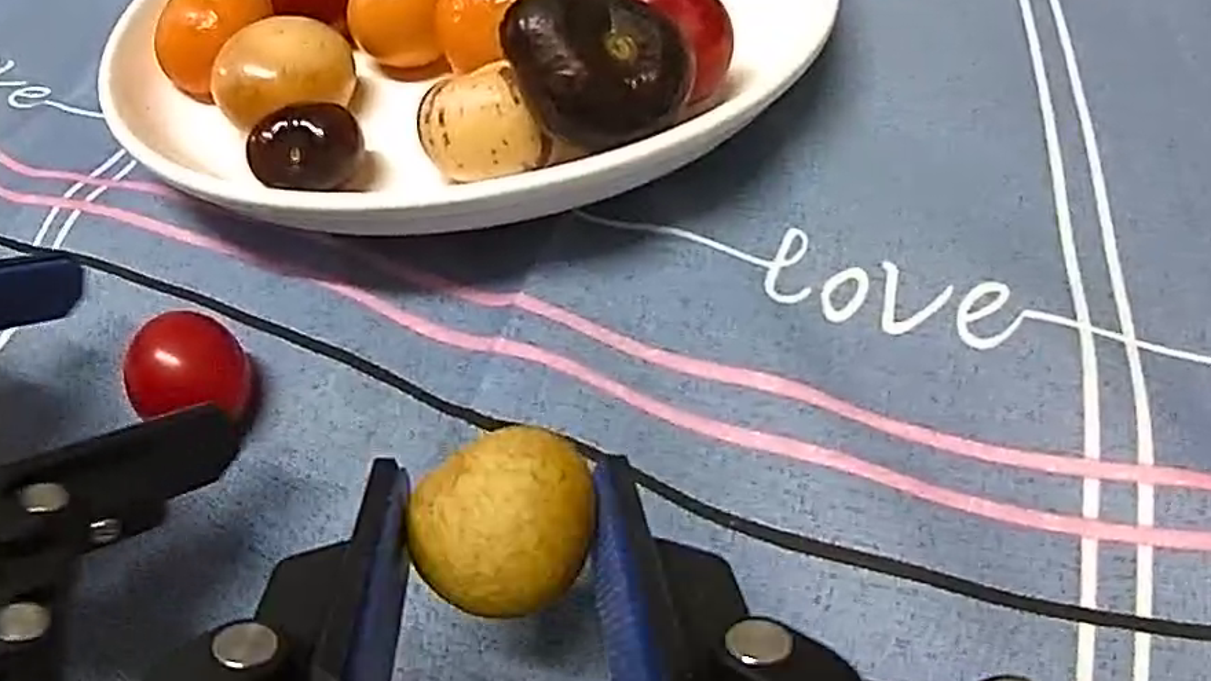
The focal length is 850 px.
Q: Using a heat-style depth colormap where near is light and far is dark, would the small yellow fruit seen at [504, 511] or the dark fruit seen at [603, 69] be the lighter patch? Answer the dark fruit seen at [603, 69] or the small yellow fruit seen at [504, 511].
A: The small yellow fruit
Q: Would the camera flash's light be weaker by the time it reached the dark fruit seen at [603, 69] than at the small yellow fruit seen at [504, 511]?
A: Yes
